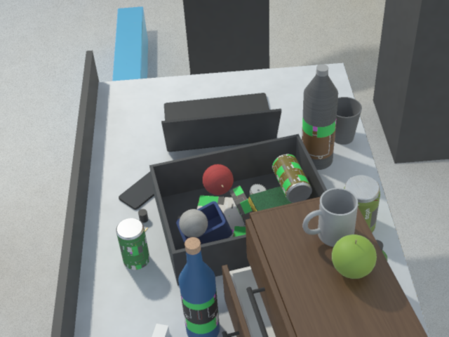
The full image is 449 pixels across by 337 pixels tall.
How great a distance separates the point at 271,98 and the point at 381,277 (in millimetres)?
940

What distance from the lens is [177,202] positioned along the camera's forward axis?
1874 millimetres

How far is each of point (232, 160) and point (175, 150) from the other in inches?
8.74

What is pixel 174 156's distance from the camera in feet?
6.577

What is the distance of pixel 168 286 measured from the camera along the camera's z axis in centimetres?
168.6

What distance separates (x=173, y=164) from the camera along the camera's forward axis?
182.1cm

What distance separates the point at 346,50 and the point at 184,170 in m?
2.082

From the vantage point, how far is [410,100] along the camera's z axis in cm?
283.7

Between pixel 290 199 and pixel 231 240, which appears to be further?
pixel 290 199

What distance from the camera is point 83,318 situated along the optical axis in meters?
1.633

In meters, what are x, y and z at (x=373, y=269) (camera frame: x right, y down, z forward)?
(0.285, 0.192, 1.357)

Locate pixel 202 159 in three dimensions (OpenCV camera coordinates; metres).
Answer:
(-0.057, -0.023, 1.834)

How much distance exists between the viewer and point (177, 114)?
2.119 metres

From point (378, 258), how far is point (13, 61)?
9.438ft

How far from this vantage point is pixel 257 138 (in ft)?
6.568

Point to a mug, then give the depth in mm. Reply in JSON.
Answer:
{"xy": [334, 222], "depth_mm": 1352}

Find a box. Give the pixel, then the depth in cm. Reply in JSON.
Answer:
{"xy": [241, 203], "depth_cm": 168.1}

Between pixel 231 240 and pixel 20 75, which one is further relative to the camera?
pixel 20 75

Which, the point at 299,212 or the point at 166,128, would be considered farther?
the point at 166,128
